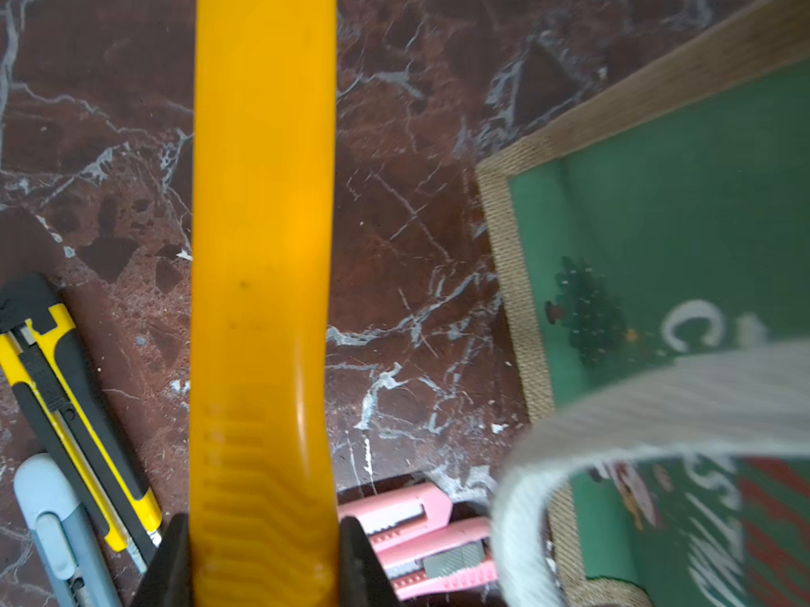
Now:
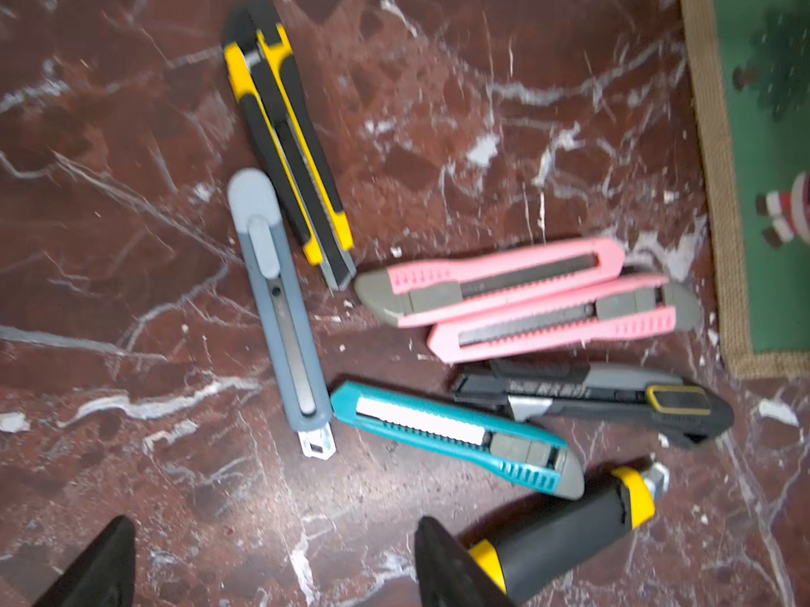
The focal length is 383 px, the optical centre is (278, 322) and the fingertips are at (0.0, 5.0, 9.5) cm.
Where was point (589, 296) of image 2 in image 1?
[415, 554]
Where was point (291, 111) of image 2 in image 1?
[72, 396]
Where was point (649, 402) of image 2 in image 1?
out of view
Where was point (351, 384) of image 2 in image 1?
out of view
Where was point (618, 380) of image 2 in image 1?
out of view
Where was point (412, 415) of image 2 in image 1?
out of view
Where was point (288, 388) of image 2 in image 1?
out of view
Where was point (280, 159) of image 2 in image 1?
[66, 448]
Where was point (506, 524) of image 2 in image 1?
out of view
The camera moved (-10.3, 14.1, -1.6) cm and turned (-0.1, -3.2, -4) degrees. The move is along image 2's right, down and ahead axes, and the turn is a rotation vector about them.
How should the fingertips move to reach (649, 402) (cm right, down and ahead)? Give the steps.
Same point in image 1: out of view, so can't triangulate
Depth by eye ≈ 22.2 cm
Right of the camera ≈ 21.6 cm
Down from the camera ≈ 4.3 cm
From the fingertips = (right, down, depth) - fingertips = (21.6, 4.3, 22.2) - (0.0, 5.0, 9.5) = (21.6, -0.7, 12.7) cm
Would the fingertips close on that exact spot? no
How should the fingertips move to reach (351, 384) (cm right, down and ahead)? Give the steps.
Same point in image 1: out of view, so can't triangulate
Depth by eye ≈ 22.9 cm
Right of the camera ≈ 4.3 cm
Down from the camera ≈ 3.5 cm
From the fingertips = (right, down, depth) - fingertips = (4.3, 3.5, 22.9) - (0.0, 5.0, 9.5) = (4.3, -1.5, 13.4) cm
Would the fingertips close on that exact spot? no
